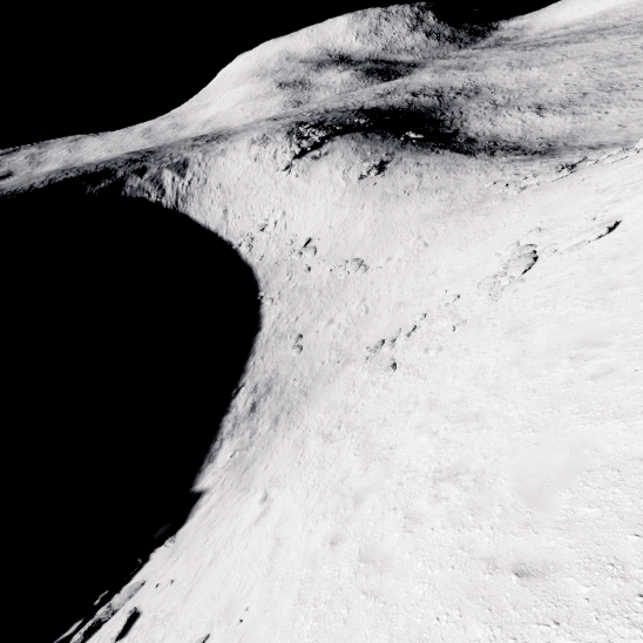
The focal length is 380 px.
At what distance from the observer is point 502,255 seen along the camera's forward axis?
2030 centimetres

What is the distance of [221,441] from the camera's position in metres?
23.7

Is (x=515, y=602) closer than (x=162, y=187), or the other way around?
(x=515, y=602)

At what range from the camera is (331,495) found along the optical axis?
471 inches

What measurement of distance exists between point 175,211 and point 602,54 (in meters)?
82.6

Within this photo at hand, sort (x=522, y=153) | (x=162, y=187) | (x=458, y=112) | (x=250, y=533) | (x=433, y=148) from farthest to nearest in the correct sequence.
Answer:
(x=458, y=112) → (x=162, y=187) → (x=433, y=148) → (x=522, y=153) → (x=250, y=533)

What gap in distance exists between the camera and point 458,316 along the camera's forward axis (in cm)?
1799

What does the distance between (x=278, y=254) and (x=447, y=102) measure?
51.5 metres

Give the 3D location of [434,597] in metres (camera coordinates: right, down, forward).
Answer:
(1.60, 3.86, 5.37)

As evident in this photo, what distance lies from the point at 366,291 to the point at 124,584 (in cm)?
2404

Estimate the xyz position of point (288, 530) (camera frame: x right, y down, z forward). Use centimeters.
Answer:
(-99, 635, 1177)

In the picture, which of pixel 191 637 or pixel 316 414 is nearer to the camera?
pixel 191 637

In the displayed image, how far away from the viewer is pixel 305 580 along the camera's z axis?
8.54 metres

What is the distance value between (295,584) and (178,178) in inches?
2495

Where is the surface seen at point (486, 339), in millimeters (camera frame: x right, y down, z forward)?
(5901, 632, 13182)

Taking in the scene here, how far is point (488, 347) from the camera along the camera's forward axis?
12.4 m

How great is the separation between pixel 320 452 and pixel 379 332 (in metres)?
10.3

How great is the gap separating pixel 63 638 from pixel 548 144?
182 ft

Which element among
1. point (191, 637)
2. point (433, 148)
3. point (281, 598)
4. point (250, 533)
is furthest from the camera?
point (433, 148)

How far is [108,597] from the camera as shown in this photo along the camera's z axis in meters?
14.7

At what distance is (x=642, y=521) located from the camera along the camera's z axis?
4057mm

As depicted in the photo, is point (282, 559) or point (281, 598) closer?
point (281, 598)

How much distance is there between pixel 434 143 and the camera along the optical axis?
51430 mm
